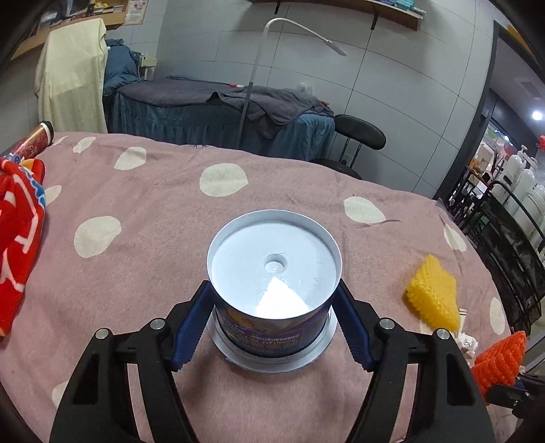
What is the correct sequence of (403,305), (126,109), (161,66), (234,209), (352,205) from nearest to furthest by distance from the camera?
(403,305), (234,209), (352,205), (126,109), (161,66)

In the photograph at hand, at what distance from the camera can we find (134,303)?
0.14 meters

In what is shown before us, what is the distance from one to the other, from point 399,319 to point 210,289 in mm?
179

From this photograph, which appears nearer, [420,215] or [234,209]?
[234,209]

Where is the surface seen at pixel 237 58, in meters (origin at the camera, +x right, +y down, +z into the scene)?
(-0.275, -1.319, 1.203)

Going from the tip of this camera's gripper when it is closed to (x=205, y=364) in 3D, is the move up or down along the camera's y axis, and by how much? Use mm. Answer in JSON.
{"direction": "down", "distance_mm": 62}

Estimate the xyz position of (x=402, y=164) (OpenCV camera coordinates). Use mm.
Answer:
(769, -381, 1037)

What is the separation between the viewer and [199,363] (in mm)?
119

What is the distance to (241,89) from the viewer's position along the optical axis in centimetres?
74.6

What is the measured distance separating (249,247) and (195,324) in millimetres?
44

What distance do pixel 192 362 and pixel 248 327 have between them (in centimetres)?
7.9

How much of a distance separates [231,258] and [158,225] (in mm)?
160

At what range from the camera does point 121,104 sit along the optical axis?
3.400 feet

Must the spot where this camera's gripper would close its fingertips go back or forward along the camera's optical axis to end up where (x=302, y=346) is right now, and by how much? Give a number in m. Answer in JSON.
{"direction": "back", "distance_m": 0.030}

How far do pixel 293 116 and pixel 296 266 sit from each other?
2.376 feet

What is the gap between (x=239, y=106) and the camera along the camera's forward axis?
643 millimetres

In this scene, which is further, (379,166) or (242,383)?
(379,166)

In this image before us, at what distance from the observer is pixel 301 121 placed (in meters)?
0.70

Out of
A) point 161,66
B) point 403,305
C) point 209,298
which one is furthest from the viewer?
point 161,66

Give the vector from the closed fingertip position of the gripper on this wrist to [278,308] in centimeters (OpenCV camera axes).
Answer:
(0.2, -0.4, -5.4)

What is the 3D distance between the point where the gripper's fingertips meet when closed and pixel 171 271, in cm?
10.3

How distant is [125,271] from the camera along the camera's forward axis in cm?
16.0

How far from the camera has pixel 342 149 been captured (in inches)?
44.71

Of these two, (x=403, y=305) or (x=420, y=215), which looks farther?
(x=420, y=215)

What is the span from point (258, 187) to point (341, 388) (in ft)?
0.82

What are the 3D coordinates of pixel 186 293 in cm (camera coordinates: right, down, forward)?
(-7.4, 5.5, 16.1)

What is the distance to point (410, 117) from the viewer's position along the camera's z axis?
868mm
